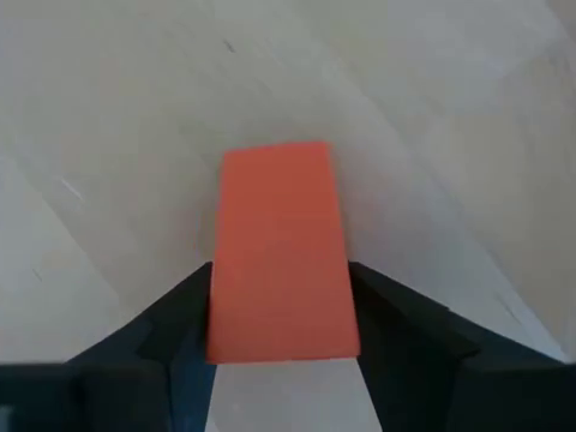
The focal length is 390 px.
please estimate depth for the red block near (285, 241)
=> Along the camera's viewing axis, the red block near (285, 241) is 9.1 cm out.
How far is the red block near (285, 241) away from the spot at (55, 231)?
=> distance from the red block near (285, 241) to the spot at (55, 231) is roughly 7.1 cm
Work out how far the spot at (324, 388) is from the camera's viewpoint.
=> From the viewpoint of this photo, the spot at (324, 388) is 10.8 cm away.
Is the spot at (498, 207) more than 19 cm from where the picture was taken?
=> No
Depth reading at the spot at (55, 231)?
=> Along the camera's viewing axis, the spot at (55, 231) is 10.9 cm out.
